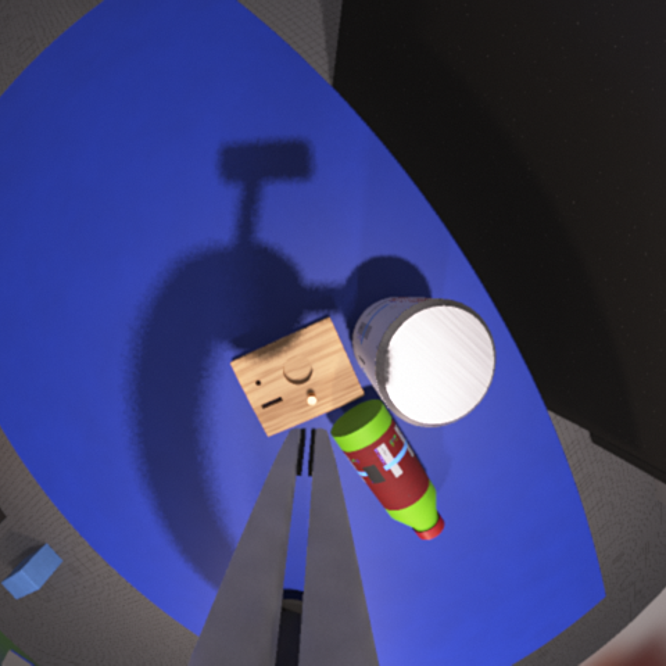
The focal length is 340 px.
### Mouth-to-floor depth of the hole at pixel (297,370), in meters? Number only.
0.009

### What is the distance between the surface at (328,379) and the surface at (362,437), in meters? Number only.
0.058

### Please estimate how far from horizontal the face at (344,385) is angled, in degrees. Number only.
0

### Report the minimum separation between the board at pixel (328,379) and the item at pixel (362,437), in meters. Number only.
0.007

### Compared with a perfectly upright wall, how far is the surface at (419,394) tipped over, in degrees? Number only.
90

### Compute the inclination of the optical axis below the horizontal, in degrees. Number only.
83

